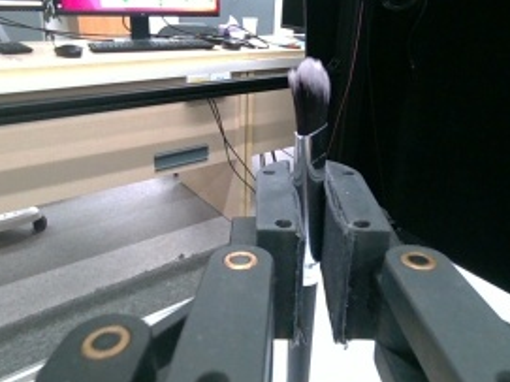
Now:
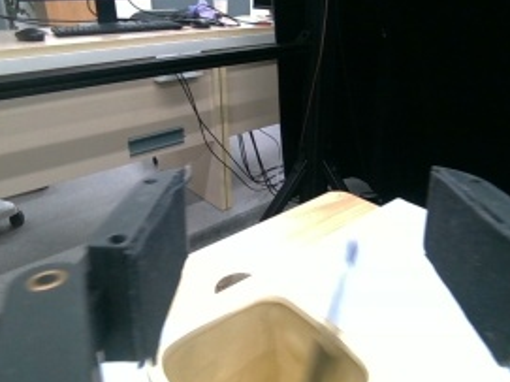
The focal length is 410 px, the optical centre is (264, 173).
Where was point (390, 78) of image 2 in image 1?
[416, 109]
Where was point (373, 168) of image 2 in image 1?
[394, 196]
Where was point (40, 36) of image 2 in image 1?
[78, 53]
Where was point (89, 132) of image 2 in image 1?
[118, 147]
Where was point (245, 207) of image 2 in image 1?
hidden
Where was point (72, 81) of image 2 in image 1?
[110, 103]
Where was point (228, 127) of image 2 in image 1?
[252, 146]
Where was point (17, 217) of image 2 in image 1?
[41, 222]
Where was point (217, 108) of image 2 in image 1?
[242, 127]
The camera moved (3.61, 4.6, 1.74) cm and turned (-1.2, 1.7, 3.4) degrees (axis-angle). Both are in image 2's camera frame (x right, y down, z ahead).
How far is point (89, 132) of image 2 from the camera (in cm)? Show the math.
In image 1: (118, 147)
Lens distortion: small
Corrected for the turn = (118, 147) rotated by (1.2, -1.7, -3.4) degrees = (102, 147)
Parallax in y = 147 - 132 = 15 px
Pixels from centre = 147 - 173 = -26 px
Depth = (focal length * move down - pixels from centre * move ahead) / parallax = (410 * 4.6 - (-26) * 1.74) / 15 = (1886 - (-45.24)) / 15 = 1931.24 / 15 = 128.7 cm
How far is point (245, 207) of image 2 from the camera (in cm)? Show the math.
In image 1: hidden, so can't triangulate
Depth ≈ 178.8 cm
